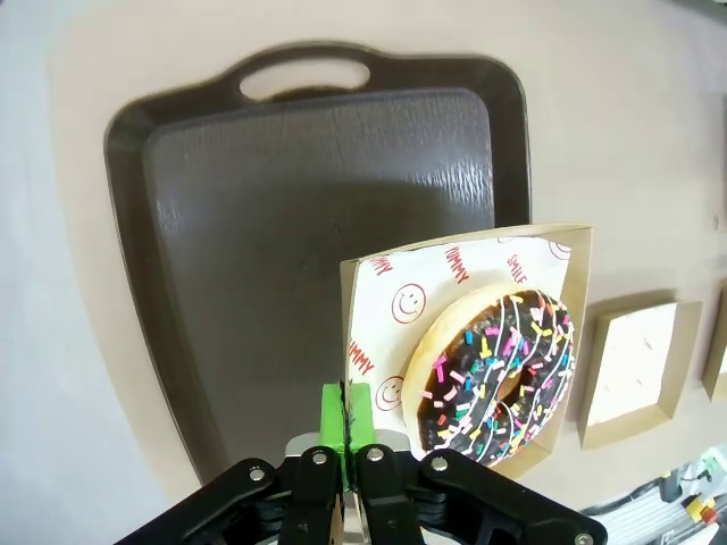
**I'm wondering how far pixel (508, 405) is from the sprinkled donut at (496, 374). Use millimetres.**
24 mm

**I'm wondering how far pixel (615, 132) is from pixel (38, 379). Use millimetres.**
590 mm

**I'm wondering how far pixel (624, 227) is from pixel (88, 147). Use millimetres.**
442 mm

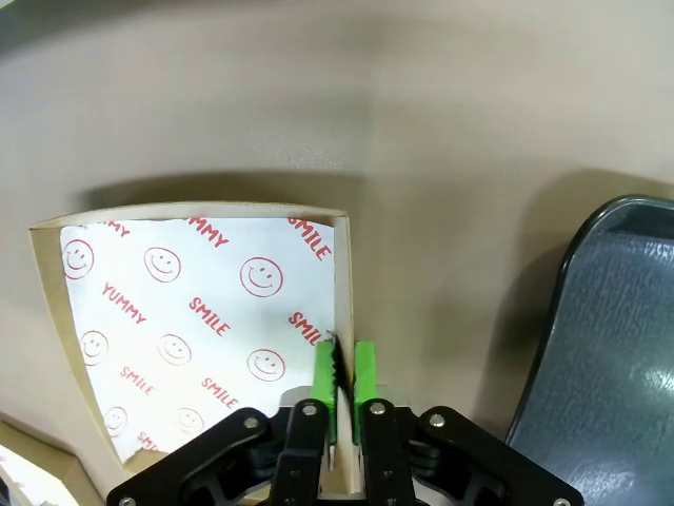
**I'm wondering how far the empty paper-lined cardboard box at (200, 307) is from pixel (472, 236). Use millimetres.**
113 mm

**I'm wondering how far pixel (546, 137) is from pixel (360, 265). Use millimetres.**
89 mm

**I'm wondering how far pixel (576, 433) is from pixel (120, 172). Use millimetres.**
264 mm

